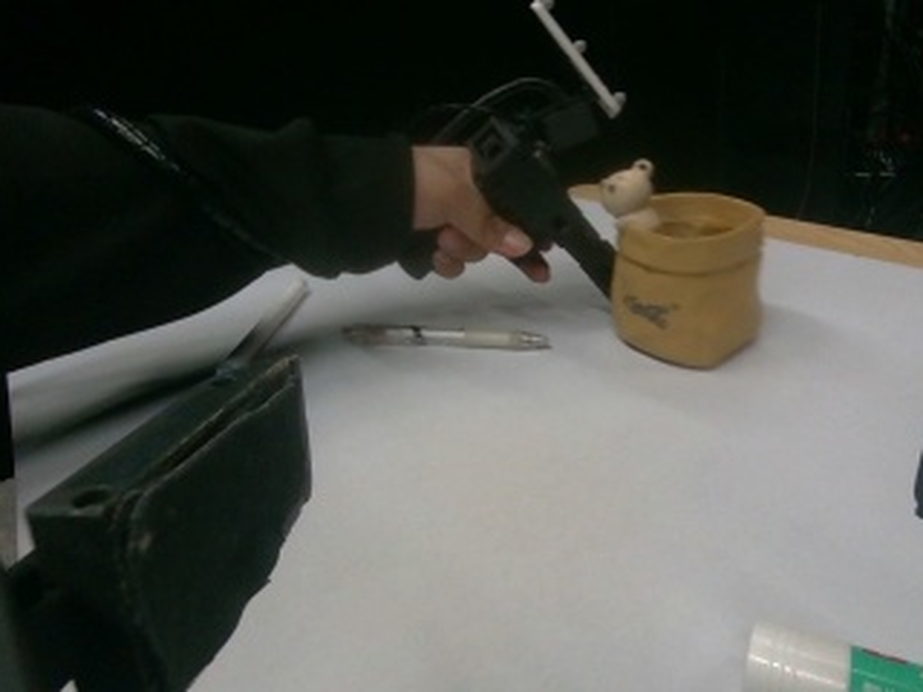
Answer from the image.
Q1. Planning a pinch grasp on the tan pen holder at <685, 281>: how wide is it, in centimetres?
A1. Around 7.5 centimetres across.

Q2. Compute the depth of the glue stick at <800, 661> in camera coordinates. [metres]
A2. The glue stick at <800, 661> sits about 0.166 metres away.

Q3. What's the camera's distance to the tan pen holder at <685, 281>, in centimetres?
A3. Its depth is about 32.2 centimetres.

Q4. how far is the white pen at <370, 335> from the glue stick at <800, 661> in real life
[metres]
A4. It comes to 0.329 metres.

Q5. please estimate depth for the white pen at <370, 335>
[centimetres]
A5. It's 42.2 centimetres away.

